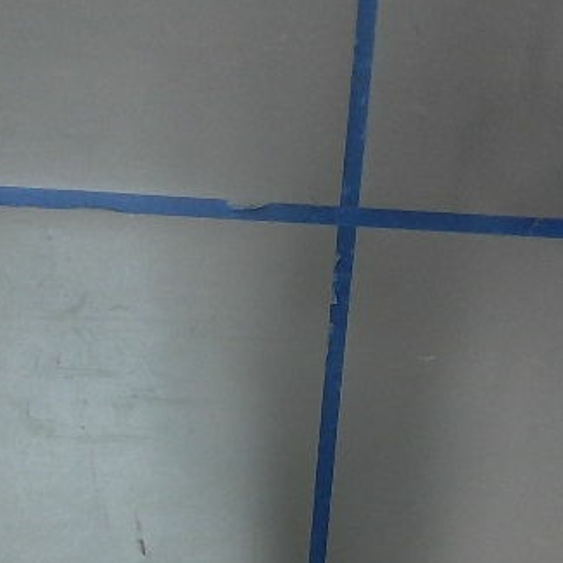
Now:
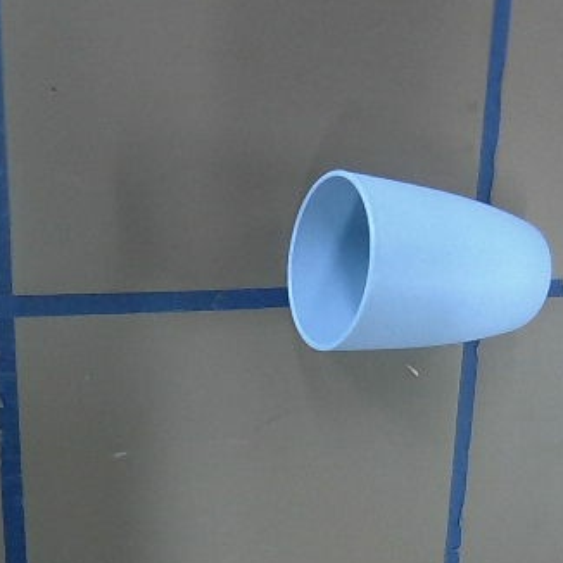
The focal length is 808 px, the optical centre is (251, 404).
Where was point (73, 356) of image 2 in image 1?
[400, 265]
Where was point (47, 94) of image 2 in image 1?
[412, 35]
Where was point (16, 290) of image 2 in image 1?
[361, 203]
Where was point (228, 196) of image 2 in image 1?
[557, 131]
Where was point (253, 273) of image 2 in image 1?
out of view
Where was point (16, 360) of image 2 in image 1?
[353, 263]
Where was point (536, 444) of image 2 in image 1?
out of view
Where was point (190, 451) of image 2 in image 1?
[490, 363]
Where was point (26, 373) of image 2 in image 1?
[359, 276]
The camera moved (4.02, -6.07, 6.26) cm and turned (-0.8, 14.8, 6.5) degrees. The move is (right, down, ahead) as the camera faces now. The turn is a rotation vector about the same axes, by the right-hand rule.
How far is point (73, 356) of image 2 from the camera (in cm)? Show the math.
Match in image 1: (400, 265)
Lens distortion: small
With the camera's turn undone = (400, 265) rotated by (0.8, -14.8, -6.5) degrees = (173, 251)
Shift in y = 251 - 356 = -105 px
Pixels from centre = 251 - 404 = -153 px
Depth = (focal length · move down - pixels from centre · move ahead) / shift = (808 · (-6.07) - (-153) · 6.26) / (-105) = (-4904.56 - (-957.78)) / (-105) = -3946.78 / (-105) = 37.6 cm
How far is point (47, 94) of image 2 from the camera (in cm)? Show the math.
Match in image 1: (412, 35)
Lens distortion: small
With the camera's turn undone = (412, 35) rotated by (0.8, -14.8, -6.5) degrees = (159, 21)
Shift in x = 159 - 47 = 112 px
Pixels from centre = 159 - 251 = -92 px
Depth = (focal length · move right - pixels from centre · move ahead) / shift = (808 · 4.02 - (-92) · 6.26) / 112 = (3248.16 - (-575.92)) / 112 = 3824.08 / 112 = 34.1 cm
